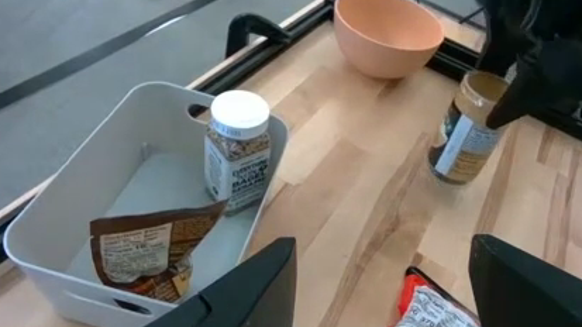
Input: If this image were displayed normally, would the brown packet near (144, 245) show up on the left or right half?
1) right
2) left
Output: 2) left
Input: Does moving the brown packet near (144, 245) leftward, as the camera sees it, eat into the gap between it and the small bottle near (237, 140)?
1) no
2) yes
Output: 1) no
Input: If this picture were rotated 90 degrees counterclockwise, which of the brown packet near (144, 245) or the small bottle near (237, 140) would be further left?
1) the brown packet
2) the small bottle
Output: 2) the small bottle
